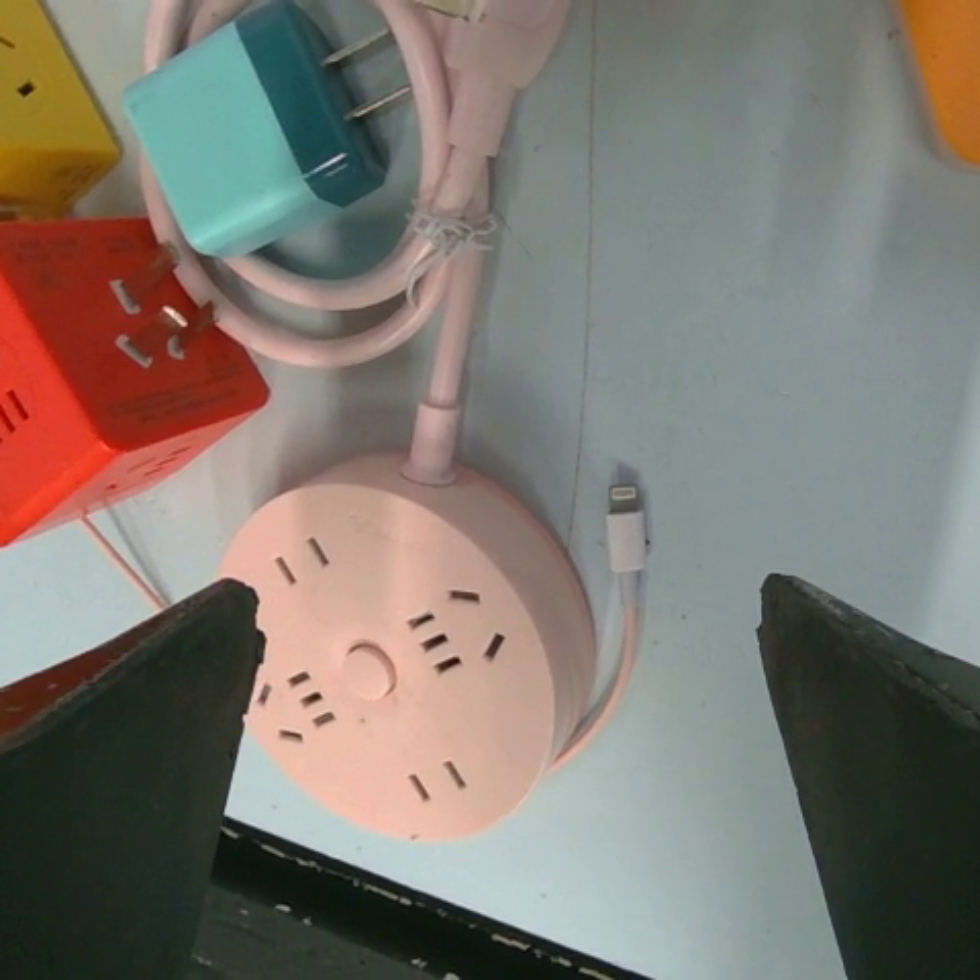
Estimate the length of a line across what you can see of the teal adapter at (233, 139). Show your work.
Physical size ≈ 4.6 cm
Edges: (157, 175), (344, 88)
Size in the image = √((344 − 157)² + (175 − 88)²) = 206 px
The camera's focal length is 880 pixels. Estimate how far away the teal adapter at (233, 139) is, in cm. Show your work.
Distance = focal length × physical size ÷ size in the image = 880 × 4.6 ÷ 206 = 19.7 cm
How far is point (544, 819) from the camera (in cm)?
25.3
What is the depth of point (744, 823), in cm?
22.7
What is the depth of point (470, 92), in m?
0.174
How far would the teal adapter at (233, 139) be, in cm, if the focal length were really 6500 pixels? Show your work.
Distance = focal length × physical size ÷ size in the image = 6500 × 4.6 ÷ 206 = 145.1 cm
